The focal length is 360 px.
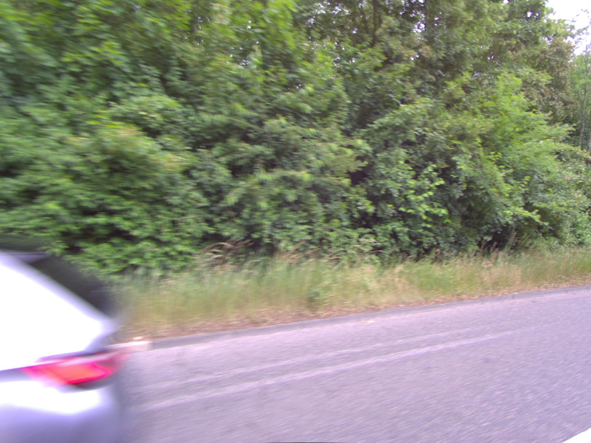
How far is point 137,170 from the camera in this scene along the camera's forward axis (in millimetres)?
5265

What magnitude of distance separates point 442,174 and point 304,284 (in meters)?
4.90

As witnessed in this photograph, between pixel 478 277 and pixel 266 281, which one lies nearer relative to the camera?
pixel 266 281

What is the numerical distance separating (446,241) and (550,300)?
7.93 ft

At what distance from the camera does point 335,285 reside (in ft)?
18.8

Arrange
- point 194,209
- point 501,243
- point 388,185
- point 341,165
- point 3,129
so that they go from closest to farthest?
point 3,129 → point 194,209 → point 341,165 → point 388,185 → point 501,243

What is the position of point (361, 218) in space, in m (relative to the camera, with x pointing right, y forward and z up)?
(1.52, 8.40, 0.06)

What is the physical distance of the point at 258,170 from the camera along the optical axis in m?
6.11

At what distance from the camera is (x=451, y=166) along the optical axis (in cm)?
857

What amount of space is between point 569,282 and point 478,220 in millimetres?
2590

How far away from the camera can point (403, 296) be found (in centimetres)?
644

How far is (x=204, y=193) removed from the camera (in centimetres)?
604

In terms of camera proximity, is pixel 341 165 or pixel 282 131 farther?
pixel 341 165

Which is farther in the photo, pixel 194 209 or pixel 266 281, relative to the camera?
pixel 194 209

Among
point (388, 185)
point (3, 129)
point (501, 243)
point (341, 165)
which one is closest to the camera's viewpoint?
point (3, 129)

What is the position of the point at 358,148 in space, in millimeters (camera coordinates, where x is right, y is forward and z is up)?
(1274, 7257, 1400)

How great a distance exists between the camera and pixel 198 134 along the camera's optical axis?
21.4ft

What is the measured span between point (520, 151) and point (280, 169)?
7.42m

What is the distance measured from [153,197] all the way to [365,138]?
4.54 meters

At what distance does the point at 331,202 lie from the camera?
314 inches

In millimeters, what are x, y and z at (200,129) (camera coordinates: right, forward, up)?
(-1631, 6285, 1516)

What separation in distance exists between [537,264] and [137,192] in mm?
8782

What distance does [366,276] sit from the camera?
23.3 feet
